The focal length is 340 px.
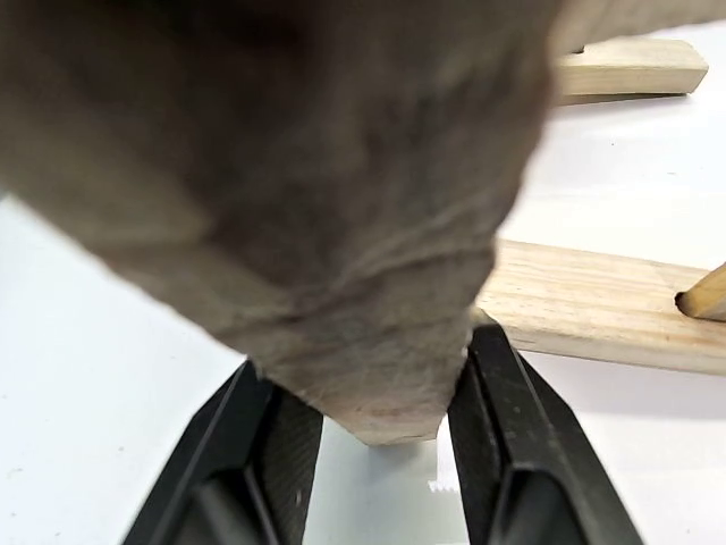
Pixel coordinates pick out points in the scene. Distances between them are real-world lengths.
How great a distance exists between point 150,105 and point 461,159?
2.9cm

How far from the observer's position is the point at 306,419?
70mm

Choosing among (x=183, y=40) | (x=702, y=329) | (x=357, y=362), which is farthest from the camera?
(x=702, y=329)

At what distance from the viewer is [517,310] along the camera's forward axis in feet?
0.385

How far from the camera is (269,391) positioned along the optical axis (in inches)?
2.43

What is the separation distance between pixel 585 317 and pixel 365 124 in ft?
0.377

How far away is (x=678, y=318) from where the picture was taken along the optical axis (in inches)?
4.63

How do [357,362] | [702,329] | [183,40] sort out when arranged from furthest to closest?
[702,329], [357,362], [183,40]

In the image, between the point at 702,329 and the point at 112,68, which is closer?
the point at 112,68

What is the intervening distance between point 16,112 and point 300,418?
0.191 ft

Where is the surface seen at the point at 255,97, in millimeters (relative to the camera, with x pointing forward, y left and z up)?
(30, 10, 17)

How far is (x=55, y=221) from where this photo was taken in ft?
0.116

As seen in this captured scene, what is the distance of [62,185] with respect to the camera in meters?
0.032

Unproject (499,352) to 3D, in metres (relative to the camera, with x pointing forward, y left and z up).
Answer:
(0.066, -0.025, -0.012)

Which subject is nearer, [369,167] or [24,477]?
[369,167]

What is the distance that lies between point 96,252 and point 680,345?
0.156 m

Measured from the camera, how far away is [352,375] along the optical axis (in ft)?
0.206

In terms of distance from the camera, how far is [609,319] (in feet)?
0.383

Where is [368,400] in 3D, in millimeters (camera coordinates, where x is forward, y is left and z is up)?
(71, 0, -23)

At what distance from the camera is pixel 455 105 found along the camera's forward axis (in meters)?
0.032

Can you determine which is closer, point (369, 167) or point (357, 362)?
point (369, 167)

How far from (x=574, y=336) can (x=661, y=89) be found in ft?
0.729
